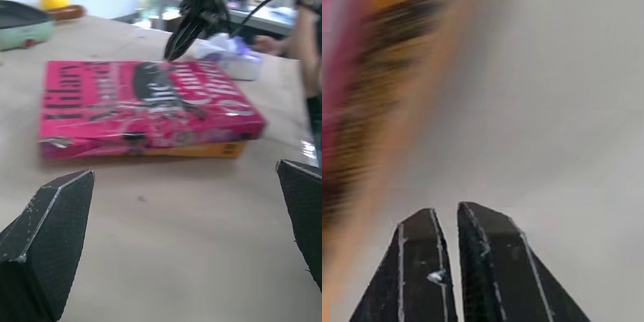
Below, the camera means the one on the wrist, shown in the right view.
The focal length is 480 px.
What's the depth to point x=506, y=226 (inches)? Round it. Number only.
3

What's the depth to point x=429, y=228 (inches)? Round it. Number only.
3

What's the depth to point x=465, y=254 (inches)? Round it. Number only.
3

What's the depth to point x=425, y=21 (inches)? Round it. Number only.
5

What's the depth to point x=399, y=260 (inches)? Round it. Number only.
3

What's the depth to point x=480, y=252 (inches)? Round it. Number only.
3

